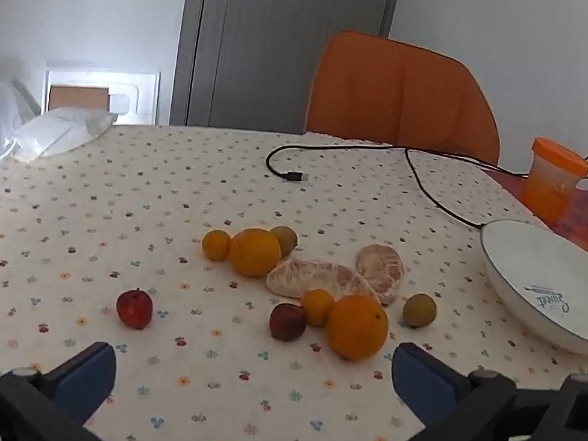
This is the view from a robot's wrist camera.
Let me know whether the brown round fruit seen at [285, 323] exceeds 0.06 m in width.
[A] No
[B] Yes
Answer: [A] No
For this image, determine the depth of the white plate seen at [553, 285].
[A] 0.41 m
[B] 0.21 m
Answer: [A] 0.41 m
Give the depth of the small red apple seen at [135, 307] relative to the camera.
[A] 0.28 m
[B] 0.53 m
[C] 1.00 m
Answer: [A] 0.28 m
